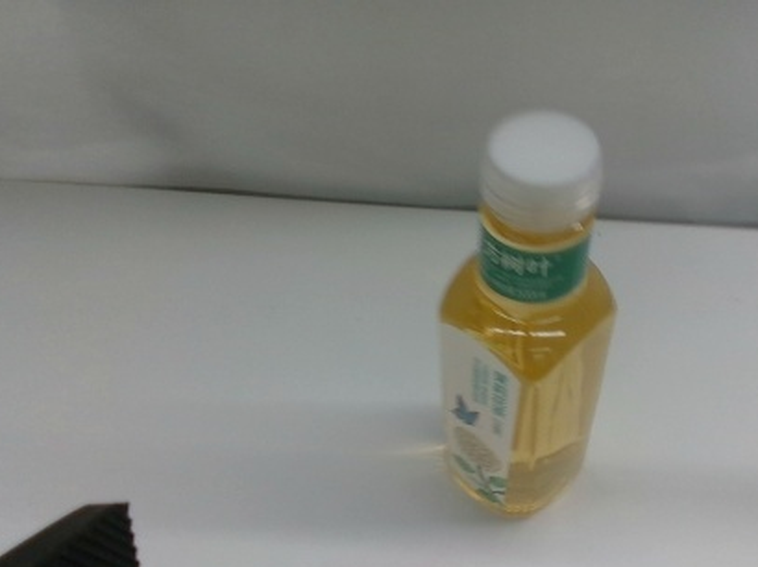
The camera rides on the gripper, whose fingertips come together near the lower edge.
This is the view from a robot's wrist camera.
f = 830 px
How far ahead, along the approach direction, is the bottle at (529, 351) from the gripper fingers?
7.3 in.

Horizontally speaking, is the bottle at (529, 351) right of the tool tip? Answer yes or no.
Yes.

